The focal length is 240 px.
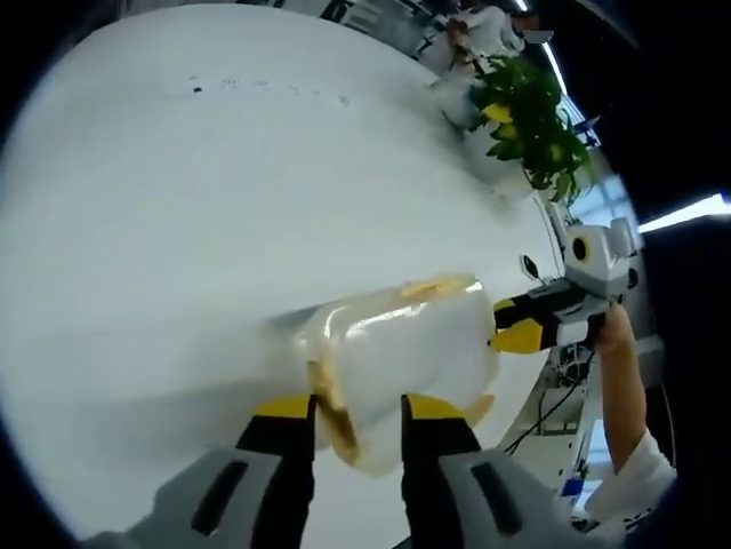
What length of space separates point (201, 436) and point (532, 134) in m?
0.64

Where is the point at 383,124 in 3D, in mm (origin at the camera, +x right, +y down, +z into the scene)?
(34, -253, 323)

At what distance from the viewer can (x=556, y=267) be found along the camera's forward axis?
0.92m

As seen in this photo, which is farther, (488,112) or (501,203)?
(501,203)

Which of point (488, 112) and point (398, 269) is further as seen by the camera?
point (488, 112)

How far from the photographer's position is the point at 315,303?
19.0 cm

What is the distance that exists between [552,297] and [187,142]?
0.40 metres

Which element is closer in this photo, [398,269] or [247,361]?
[247,361]

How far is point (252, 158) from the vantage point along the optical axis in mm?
187

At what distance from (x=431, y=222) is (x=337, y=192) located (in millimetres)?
143

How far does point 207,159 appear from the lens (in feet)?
0.53

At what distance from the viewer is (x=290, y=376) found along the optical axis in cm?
16.3

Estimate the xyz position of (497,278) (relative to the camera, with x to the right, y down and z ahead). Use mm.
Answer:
(251, -9, 396)

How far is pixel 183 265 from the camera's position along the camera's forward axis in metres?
0.14

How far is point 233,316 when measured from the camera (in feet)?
0.50

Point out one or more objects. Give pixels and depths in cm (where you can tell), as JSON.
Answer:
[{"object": "yellow latch", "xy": [331, 400], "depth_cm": 10.3}, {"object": "clear plastic container", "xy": [411, 343]}, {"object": "green potted plant", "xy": [537, 120], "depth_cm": 29.6}, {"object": "white round table", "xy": [206, 195], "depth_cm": 15.6}]

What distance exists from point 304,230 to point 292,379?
0.400 ft

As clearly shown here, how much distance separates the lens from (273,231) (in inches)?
7.24
